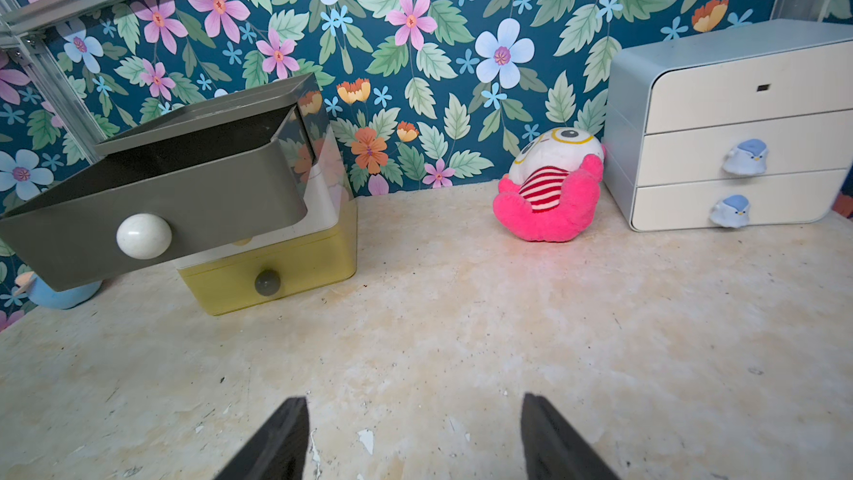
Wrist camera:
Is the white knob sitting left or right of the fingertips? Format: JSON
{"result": "left"}
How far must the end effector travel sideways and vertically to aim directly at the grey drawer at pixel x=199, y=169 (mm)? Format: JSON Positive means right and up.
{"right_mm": -141, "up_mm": 25}
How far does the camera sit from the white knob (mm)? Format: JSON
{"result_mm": 213}
